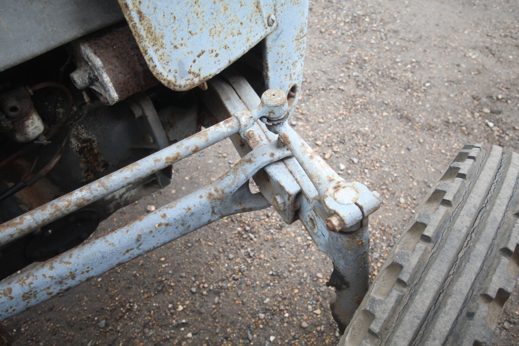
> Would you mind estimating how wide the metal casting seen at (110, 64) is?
approximately 11.7 centimeters
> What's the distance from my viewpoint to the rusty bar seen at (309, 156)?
approximately 98.0 centimeters
